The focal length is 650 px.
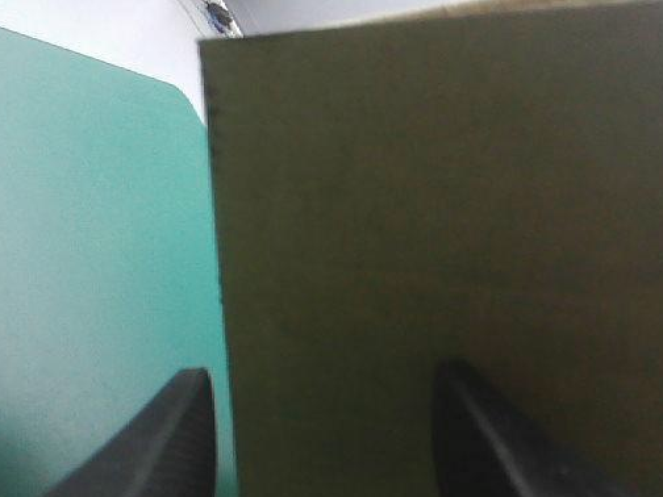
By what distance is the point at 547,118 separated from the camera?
104mm

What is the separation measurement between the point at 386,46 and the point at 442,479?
0.243 feet

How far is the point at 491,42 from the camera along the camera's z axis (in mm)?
103

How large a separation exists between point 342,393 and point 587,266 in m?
0.051

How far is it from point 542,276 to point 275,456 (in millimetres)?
67

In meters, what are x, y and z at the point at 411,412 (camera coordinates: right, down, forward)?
(0.015, 0.031, 0.124)

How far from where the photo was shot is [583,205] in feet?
0.346

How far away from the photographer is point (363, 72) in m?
0.111

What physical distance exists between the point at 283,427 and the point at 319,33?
7.8 centimetres

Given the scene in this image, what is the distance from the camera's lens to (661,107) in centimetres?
9.9

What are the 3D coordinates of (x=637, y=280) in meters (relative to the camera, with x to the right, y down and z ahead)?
(0.049, 0.005, 0.106)

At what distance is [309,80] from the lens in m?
0.115

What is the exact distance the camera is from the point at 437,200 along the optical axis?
11.2cm

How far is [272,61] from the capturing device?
0.380 feet

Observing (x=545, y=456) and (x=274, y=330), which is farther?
(x=274, y=330)

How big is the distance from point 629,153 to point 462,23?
33mm

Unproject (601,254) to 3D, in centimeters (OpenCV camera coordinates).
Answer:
(4.3, 0.1, 10.6)

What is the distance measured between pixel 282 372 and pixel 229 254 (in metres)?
0.026

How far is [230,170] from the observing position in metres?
0.124
